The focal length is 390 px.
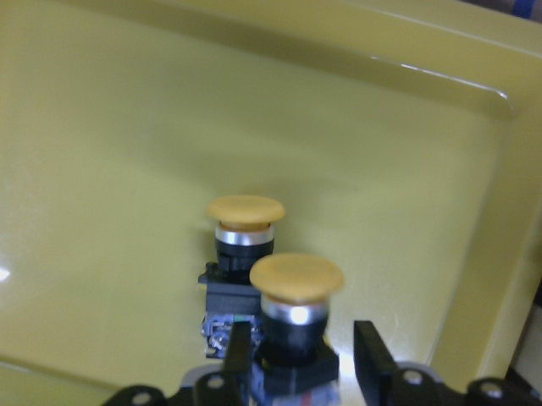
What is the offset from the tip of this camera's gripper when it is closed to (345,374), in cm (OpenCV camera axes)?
(2.9, 3.9, 6.3)

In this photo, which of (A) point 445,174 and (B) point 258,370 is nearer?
(B) point 258,370

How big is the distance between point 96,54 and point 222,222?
0.367ft

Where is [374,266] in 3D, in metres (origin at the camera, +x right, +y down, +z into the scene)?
(0.054, 0.036, 0.215)

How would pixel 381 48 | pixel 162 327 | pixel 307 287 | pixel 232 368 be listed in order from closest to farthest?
pixel 232 368 < pixel 307 287 < pixel 381 48 < pixel 162 327

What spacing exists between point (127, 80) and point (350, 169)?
4.93 inches

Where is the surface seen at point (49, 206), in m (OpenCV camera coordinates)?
(-0.123, 0.003, 0.213)

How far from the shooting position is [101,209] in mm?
213

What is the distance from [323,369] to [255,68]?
0.14m

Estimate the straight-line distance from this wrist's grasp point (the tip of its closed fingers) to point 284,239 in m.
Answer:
0.07

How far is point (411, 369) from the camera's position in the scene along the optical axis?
114 mm

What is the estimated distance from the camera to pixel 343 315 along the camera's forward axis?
219 mm

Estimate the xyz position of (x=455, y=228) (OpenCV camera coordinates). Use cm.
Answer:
(9.7, 1.5, 21.1)

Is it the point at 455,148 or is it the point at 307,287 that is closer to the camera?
the point at 307,287

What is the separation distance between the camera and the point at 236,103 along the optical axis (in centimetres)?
20.4

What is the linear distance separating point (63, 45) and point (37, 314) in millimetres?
149

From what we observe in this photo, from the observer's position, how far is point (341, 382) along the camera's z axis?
0.22m

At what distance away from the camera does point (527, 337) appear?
0.601ft

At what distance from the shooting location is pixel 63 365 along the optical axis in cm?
22.5

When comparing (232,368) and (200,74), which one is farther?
(200,74)

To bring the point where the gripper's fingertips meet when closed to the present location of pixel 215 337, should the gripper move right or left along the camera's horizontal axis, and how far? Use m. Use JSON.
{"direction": "left", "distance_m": 0.039}

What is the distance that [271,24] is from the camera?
0.642ft

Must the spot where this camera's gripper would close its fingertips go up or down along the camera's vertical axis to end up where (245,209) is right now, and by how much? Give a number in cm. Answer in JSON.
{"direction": "up", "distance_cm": 5.6}

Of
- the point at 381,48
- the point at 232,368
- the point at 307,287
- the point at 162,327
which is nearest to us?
the point at 232,368

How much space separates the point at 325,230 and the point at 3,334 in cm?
19.4

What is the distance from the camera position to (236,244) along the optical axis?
0.17 metres

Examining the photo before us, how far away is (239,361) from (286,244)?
0.312 ft
